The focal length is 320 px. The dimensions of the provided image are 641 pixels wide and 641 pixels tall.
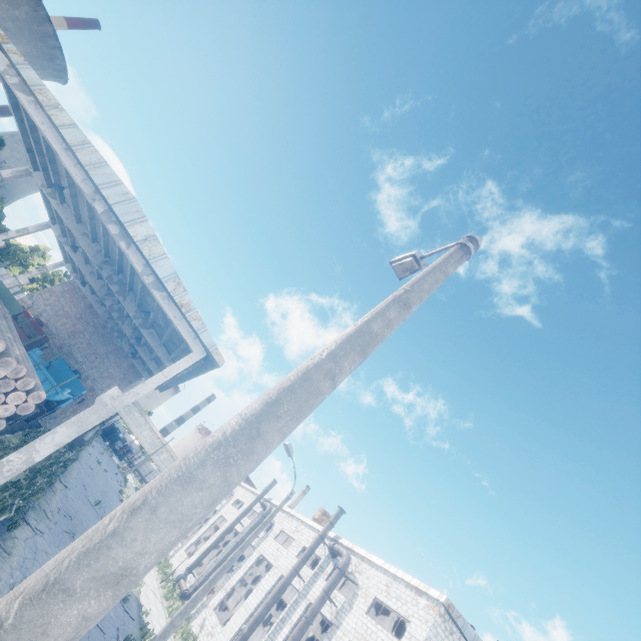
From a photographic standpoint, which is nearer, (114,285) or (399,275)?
(399,275)

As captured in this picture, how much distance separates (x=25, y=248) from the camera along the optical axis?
175ft

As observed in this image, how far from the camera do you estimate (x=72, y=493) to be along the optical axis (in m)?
20.6

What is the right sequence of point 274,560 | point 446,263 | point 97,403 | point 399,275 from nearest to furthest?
1. point 446,263
2. point 399,275
3. point 97,403
4. point 274,560

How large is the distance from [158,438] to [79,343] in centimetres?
4101

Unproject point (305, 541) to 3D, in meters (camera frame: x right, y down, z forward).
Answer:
(-1.24, 18.79, 27.27)

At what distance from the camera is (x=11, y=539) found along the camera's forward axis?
10.6 meters

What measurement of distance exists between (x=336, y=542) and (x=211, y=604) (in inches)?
518

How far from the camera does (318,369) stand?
101 inches

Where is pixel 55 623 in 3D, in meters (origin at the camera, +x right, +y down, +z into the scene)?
(-1.20, 1.37, 1.45)

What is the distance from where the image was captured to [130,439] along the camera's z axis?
258 feet

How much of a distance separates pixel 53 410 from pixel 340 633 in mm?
23263

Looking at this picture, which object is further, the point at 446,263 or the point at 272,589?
the point at 272,589

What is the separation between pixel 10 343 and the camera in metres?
7.70

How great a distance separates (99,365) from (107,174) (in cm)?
2168

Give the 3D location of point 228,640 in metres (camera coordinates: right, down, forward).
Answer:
(-6.48, 22.64, 22.67)

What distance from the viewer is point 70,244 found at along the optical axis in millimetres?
21750

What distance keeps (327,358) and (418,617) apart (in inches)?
862

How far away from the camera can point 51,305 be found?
27203 millimetres

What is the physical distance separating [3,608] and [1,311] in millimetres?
11577

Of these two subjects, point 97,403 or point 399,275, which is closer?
point 399,275

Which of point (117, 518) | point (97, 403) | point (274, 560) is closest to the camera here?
point (117, 518)

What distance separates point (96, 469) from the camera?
3441cm
